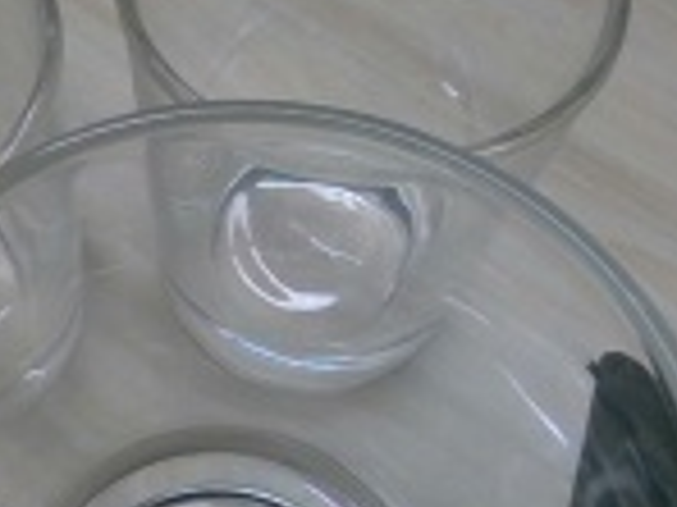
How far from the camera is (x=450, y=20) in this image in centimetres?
18.8

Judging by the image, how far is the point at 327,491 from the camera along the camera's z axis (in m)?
0.144

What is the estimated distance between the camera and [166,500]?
146 mm

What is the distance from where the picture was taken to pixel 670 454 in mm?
84

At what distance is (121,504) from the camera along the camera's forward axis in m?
0.142

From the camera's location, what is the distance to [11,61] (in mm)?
174

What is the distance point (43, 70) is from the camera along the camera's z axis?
138 millimetres

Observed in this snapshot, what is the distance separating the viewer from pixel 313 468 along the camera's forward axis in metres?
0.143
